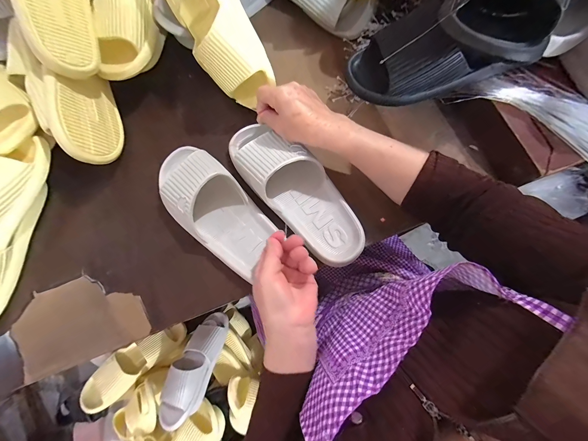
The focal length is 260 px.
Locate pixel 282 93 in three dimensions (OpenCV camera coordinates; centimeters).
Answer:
(-1.5, -16.3, 33.5)

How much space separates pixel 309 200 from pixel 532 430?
1.030ft

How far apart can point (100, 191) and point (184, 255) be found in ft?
0.61

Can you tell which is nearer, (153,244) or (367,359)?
(367,359)

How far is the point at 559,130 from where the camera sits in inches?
14.10

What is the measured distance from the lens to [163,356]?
781 mm

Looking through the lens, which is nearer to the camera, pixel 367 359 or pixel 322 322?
pixel 367 359

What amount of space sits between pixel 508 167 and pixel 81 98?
0.65 metres

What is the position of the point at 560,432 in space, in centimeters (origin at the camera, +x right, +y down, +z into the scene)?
(13.1, 10.4, 12.8)

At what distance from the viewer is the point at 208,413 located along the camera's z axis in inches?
27.73

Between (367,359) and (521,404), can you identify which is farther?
(367,359)

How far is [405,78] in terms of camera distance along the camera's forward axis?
0.38m

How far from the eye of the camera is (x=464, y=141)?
0.44 m

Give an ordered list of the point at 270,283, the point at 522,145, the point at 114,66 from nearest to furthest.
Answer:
the point at 270,283 < the point at 522,145 < the point at 114,66

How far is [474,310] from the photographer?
0.23m

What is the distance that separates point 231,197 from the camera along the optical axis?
381mm

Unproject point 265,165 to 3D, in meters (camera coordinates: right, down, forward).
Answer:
(-0.040, -0.076, 0.357)

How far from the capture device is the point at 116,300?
0.38 metres

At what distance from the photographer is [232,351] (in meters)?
0.80

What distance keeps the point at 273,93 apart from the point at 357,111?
0.17m

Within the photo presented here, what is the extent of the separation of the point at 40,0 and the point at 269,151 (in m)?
0.36

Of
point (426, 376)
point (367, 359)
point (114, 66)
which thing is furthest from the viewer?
point (114, 66)

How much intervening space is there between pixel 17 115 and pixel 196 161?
290 mm
